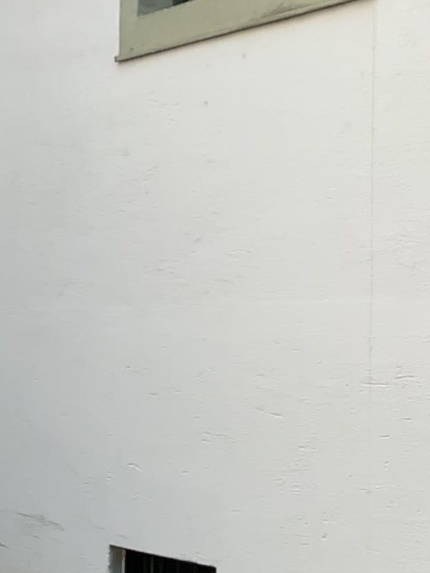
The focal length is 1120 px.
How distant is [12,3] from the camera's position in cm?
489

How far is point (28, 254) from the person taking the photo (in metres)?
4.71

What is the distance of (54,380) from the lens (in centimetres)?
453

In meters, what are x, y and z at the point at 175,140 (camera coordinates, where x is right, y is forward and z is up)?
(-0.14, 4.06, 0.53)

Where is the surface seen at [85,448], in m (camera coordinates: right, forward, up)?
(-0.50, 4.37, -0.63)

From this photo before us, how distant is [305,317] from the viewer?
354 cm

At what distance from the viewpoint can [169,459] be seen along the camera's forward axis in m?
4.00

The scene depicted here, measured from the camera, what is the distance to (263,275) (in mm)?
3686

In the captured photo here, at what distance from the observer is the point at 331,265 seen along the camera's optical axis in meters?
3.46

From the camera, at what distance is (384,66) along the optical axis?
335cm

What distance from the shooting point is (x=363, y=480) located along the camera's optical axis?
3327 millimetres
